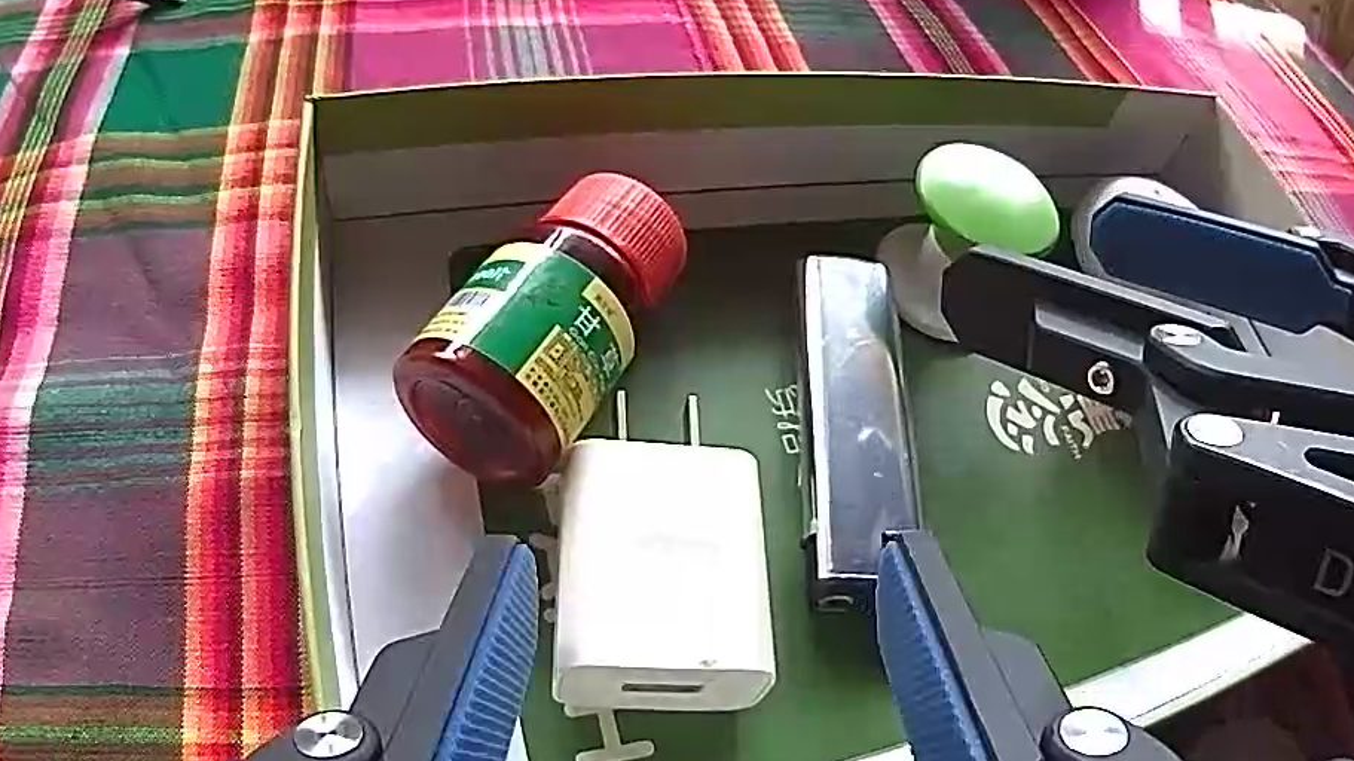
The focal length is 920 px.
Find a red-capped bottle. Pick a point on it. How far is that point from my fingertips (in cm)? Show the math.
Where the fingertips would meet: at (699, 560), depth ≈ 13.1 cm
Red-capped bottle: at (538, 338), depth ≈ 14.4 cm
Forward = object depth − fingertip depth = 14.4 − 13.1 = 1.3 cm
Right of the fingertips ≈ -2.5 cm
Down from the fingertips ≈ -3.2 cm
Straight-line distance = √(forward² + right² + down²) = √(1.3² + (-2.5)² + (-3.2)²) = 4.3 cm
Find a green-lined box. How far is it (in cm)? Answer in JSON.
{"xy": [345, 353], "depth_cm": 16.9}
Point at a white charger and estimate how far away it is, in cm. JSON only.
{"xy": [665, 590], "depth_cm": 13.3}
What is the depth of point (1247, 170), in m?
0.22
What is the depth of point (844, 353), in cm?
18.2
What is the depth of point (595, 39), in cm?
24.9
